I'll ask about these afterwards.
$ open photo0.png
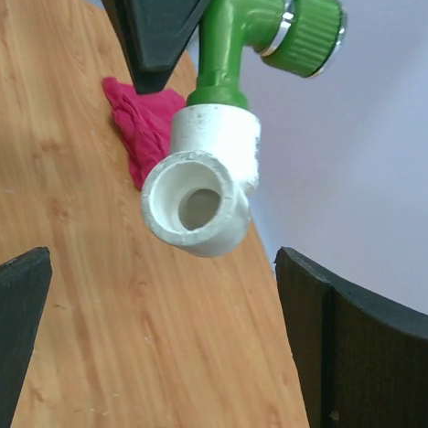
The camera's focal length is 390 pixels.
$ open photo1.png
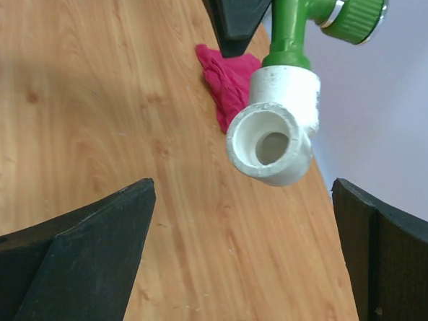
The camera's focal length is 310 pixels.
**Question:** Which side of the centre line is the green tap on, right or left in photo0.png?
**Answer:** right

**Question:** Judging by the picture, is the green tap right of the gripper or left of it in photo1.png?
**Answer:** right

